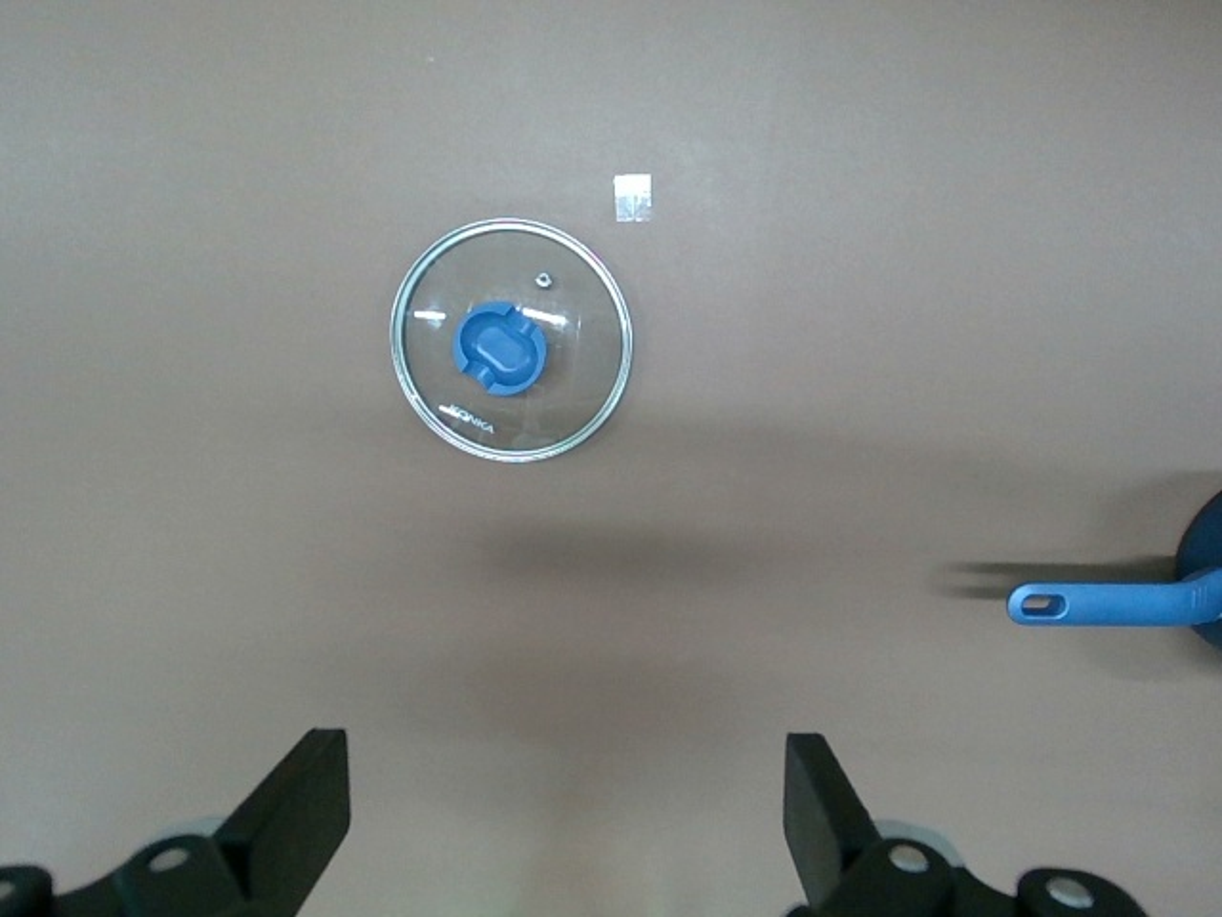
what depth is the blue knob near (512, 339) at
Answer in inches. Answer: 19
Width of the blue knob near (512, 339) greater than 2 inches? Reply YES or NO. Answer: YES.
